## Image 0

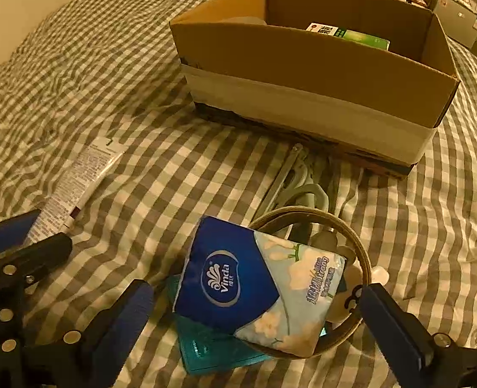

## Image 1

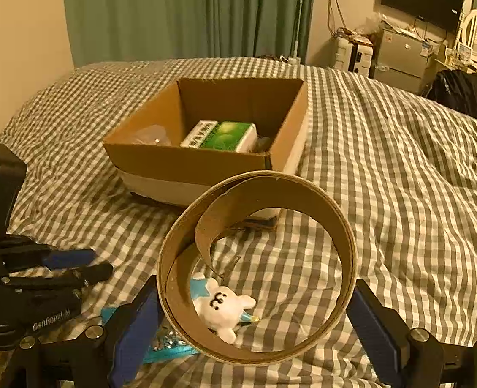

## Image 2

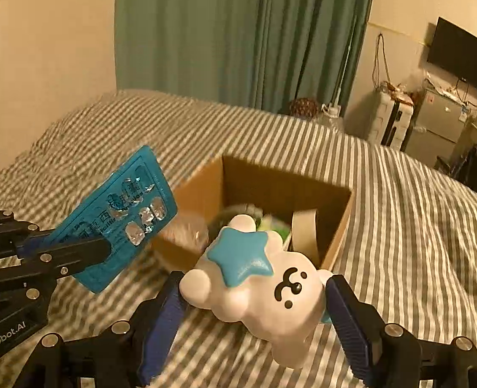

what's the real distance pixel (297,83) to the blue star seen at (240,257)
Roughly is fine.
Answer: 2.50 meters
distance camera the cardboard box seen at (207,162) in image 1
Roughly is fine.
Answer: 0.25 meters
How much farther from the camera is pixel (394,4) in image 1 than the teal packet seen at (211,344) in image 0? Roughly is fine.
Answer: 1.29 meters
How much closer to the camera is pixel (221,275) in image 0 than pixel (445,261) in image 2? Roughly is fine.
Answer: 0.24 meters
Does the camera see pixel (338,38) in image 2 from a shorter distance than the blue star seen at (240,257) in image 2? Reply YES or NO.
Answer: NO
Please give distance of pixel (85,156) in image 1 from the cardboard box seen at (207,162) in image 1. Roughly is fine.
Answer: 0.33 meters
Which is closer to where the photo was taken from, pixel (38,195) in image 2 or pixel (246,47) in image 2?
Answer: pixel (38,195) in image 2
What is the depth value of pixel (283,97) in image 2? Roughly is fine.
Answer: 2.42 meters
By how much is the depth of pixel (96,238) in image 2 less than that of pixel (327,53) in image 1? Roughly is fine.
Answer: 1.84 meters
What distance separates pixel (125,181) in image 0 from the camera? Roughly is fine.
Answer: 0.20 meters
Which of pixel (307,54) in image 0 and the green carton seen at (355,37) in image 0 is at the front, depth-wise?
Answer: pixel (307,54) in image 0
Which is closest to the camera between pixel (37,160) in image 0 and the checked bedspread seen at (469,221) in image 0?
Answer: the checked bedspread seen at (469,221) in image 0
